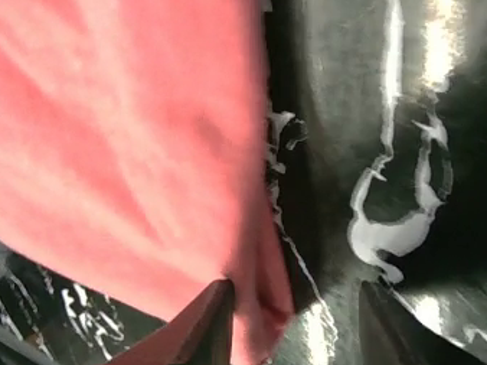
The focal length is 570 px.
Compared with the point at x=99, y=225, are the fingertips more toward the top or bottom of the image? bottom
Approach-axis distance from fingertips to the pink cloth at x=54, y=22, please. 0.060 m
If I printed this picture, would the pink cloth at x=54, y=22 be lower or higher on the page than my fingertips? higher
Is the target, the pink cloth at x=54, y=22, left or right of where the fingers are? left
